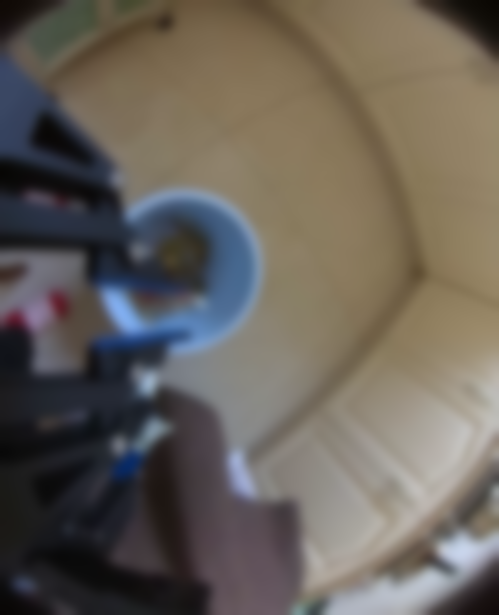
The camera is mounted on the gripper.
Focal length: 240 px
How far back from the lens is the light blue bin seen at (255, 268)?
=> 36.0 cm
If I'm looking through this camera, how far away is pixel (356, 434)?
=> 69.9 cm
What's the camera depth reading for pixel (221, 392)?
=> 77.3 cm
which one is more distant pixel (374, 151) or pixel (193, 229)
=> pixel (374, 151)
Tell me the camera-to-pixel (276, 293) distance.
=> 70.5 cm
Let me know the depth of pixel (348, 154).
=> 61.1 cm
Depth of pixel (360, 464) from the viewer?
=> 60.5 cm
